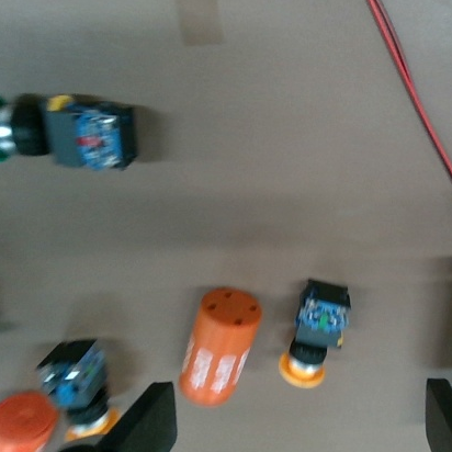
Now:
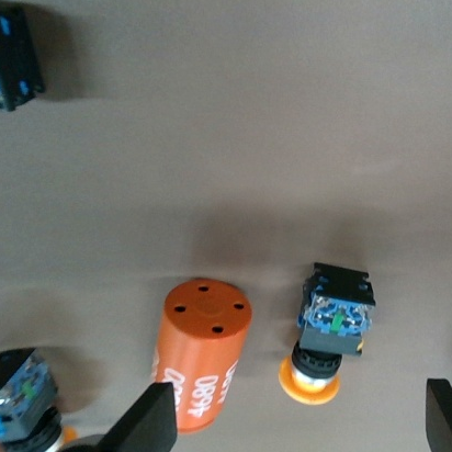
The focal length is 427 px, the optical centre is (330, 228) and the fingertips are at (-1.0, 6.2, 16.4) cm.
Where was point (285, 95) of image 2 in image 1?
[292, 163]
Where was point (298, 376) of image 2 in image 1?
[294, 365]
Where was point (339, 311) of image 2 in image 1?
[325, 313]
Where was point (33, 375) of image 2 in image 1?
[93, 360]
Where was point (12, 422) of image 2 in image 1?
[79, 393]
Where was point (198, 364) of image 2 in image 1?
[222, 346]
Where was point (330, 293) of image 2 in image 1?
[319, 298]
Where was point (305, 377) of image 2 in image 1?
[299, 365]
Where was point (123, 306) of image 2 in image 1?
[166, 308]
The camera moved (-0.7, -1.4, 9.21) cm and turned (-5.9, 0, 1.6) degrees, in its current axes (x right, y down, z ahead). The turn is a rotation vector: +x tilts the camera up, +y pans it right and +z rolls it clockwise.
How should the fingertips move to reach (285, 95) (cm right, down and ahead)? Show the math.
Same point in image 1: (292, 163)
Lens distortion: small
Corrected for the turn = (292, 163) rotated by (5.9, 0, -1.6) degrees = (289, 118)
Shift in y = 118 - 95 = 23 px
Pixels from centre = 118 - 228 = -110 px
Depth = (focal length * move down - pixels from centre * move ahead) / shift = (427 * (-1.4) - (-110) * 9.21) / 23 = (-597.8 - (-1013.1)) / 23 = 415.3 / 23 = 18.1 cm
Right of the camera = (x - centre x) * depth / focal length = (285 - 330) * 18.1 / 427 = -1.9 cm
Down from the camera = (y - centre y) * depth / focal length = (95 - 228) * 18.1 / 427 = -5.6 cm
Offset = (right, down, depth) - fingertips = (-1.9, -5.6, 18.1) - (-1.0, 6.2, 16.4) = (-0.9, -11.8, 1.7) cm
Would the fingertips close on that exact spot? no
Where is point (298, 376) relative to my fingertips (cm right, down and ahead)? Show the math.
Same point in image 1: (294, 365)
Lens distortion: small
Corrected for the turn = (294, 365) rotated by (5.9, 0, -1.6) degrees = (298, 319)
Shift in y = 319 - 376 = -57 px
Pixels from centre = 319 - 228 = 91 px
Depth = (focal length * move down - pixels from centre * move ahead) / shift = (427 * (-1.4) - 91 * 9.21) / (-57) = (-597.8 - 838.11) / (-57) = -1435.91 / (-57) = 25.2 cm
Right of the camera = (x - centre x) * depth / focal length = (298 - 330) * 25.2 / 427 = -1.9 cm
Down from the camera = (y - centre y) * depth / focal length = (376 - 228) * 25.2 / 427 = 8.7 cm
Offset = (right, down, depth) - fingertips = (-1.9, 8.7, 25.2) - (-1.0, 6.2, 16.4) = (-0.9, 2.5, 8.8) cm
Would the fingertips close on that exact spot? no
